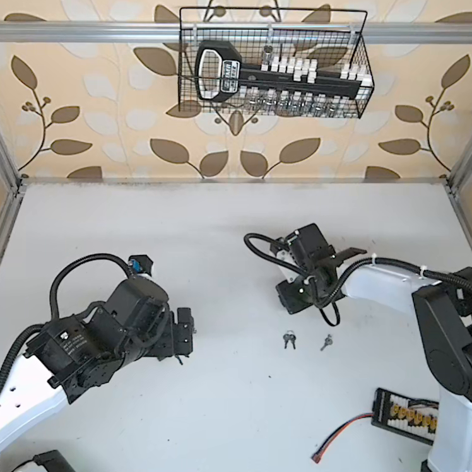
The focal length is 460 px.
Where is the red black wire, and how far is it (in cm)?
(317, 457), 80.4 cm
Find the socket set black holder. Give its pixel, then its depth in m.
(290, 79), 0.846 m
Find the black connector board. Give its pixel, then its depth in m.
(409, 417), 0.828 m
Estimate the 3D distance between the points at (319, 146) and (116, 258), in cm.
70.0
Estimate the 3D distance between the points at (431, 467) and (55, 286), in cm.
59.5
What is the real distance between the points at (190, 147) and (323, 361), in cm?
60.6
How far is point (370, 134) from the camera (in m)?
1.146
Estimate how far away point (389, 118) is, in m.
1.112
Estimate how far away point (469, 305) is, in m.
0.579
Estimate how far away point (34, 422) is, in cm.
48.1
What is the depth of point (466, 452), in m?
0.596
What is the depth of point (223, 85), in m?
0.884
